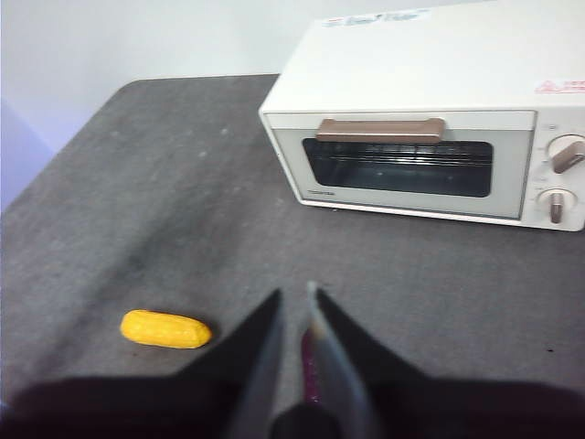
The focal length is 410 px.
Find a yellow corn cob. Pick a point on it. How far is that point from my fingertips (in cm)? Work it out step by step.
Where the fingertips would meet: at (299, 297), depth ~ 13.4 cm
Yellow corn cob: at (143, 326), depth ~ 54.1 cm
Forward = object depth - fingertip depth = 54.1 - 13.4 = 40.7 cm
Right of the fingertips ~ -20.5 cm
Down from the fingertips ~ 11.6 cm
Distance = sqrt(forward**2 + right**2 + down**2) = sqrt(40.7**2 + (-20.5)**2 + 11.6**2) = 47.0 cm
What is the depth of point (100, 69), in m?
1.122
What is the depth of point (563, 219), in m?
0.463
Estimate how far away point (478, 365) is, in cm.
43.8
